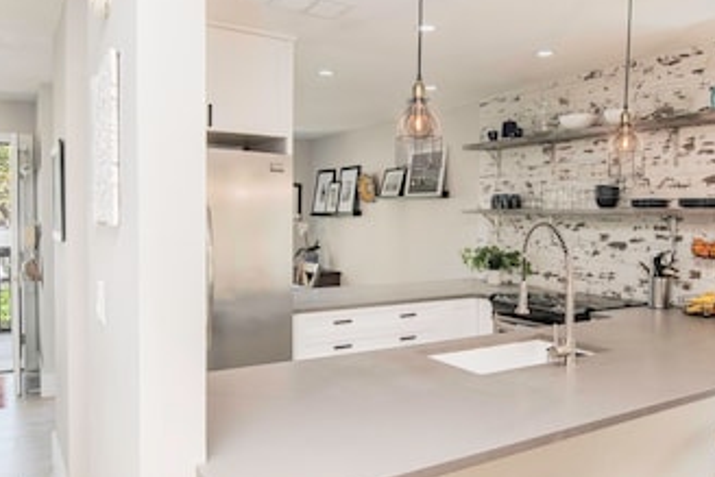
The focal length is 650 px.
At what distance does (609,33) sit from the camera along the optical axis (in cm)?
362

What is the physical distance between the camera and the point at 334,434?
167 cm

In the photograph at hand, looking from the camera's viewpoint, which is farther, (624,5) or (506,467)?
(624,5)

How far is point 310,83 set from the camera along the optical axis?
207 inches

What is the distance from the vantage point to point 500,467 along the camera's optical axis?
79.6 inches

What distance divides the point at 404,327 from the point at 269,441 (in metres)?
2.82

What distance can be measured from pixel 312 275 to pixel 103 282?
5.93 m

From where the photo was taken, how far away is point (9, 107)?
6164mm

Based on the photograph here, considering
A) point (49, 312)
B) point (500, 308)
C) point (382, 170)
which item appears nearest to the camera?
point (500, 308)

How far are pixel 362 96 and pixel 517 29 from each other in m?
2.39

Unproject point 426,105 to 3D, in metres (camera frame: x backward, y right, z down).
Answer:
(-2.29, 0.25, -0.47)

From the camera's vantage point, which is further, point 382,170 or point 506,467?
point 382,170

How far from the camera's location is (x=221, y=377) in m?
2.28

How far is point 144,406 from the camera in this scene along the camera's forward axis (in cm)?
147

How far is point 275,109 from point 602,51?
209 cm

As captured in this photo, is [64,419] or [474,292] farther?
[474,292]

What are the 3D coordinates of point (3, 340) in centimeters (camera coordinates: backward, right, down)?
(-793, -407, 119)

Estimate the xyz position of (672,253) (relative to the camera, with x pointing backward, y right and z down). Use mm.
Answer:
(-4026, 2024, 98)

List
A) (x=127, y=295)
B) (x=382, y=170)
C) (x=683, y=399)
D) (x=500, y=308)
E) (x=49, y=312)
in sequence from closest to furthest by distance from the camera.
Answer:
(x=127, y=295)
(x=683, y=399)
(x=500, y=308)
(x=49, y=312)
(x=382, y=170)

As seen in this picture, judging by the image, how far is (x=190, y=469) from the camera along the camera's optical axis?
1515mm

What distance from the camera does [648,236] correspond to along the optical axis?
165 inches

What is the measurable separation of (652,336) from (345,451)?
2.04m

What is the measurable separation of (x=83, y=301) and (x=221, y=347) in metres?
0.70
